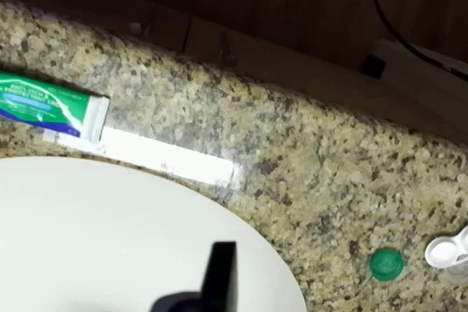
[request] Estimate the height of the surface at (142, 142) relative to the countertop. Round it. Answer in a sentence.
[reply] It's 0cm up.
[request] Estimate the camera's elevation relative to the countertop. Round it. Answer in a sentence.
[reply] It's 40cm up.
